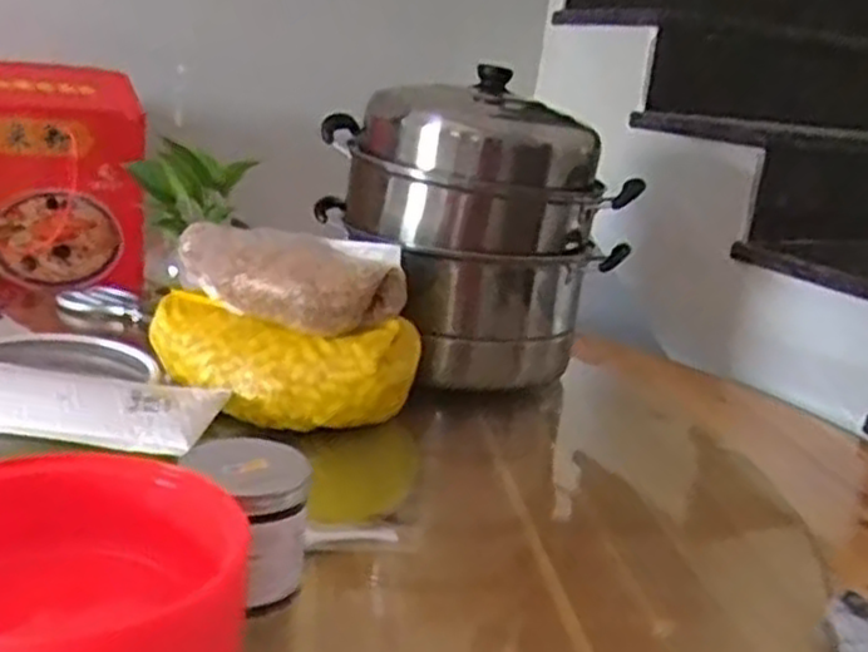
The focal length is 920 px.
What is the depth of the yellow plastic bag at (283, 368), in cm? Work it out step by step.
Edges: (149, 343), (416, 375)
Physical size ≈ 25.8 cm
Apparent size = sqrt((416 - 149)^2 + (375 - 343)^2) = 269 px
Distance = focal length * physical size / apparent size = 920 * 25.8 / 269 = 88.2 cm
